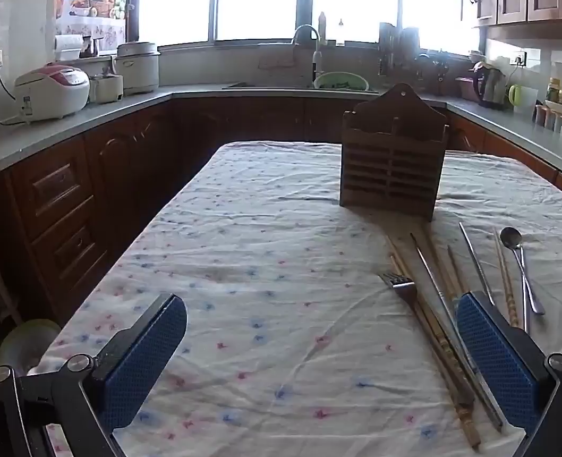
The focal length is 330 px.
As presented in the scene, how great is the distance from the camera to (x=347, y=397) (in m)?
0.209

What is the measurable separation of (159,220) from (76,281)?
0.795m

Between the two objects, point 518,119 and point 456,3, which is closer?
point 518,119

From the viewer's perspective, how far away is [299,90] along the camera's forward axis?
1482mm

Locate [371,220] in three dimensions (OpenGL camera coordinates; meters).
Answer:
(0.123, 0.010, -0.439)

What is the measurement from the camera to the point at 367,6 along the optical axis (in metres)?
1.816

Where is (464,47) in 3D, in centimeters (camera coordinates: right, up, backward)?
(128.5, 127.8, -180.3)

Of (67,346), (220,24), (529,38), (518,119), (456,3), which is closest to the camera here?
(67,346)

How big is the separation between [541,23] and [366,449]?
157.1cm

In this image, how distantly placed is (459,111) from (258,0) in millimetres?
1606

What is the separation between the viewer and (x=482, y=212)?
45.2 centimetres

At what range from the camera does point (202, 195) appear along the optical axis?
0.517 m

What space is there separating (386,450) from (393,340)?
4.04 inches

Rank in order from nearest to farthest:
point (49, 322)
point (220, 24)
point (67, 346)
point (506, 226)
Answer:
point (67, 346) → point (506, 226) → point (49, 322) → point (220, 24)

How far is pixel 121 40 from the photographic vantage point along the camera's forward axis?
1963mm

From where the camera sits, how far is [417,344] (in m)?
0.247

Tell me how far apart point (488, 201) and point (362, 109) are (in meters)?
0.279

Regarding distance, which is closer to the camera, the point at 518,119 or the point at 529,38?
the point at 518,119

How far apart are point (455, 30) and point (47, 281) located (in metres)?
2.672

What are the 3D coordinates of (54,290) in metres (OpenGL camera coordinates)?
(-0.736, -0.216, -0.866)

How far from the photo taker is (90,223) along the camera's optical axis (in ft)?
3.487

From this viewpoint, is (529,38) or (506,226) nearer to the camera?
(506,226)

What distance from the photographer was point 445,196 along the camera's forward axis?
1.670ft
